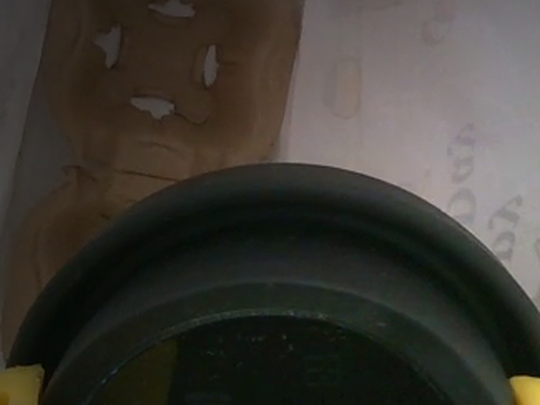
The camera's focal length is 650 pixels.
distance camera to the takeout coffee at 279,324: 3.2 inches
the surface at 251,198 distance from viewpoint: 3.5 inches
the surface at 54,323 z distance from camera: 3.7 inches
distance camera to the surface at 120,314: 3.1 inches
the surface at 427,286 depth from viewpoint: 3.4 inches
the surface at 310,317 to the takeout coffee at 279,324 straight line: 0.2 inches
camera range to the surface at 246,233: 3.5 inches
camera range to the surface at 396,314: 3.0 inches
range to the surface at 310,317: 3.0 inches
